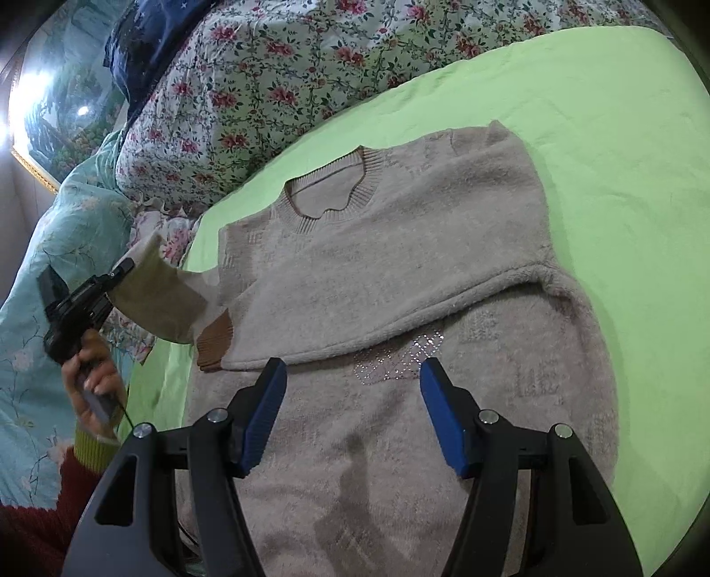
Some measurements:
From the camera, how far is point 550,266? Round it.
I'd say 12 cm.
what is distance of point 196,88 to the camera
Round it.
Estimated at 34 cm.
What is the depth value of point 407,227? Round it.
Roughly 23 cm from the viewpoint.
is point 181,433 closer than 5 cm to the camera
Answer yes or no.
No
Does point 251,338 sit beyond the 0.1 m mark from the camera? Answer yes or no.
Yes
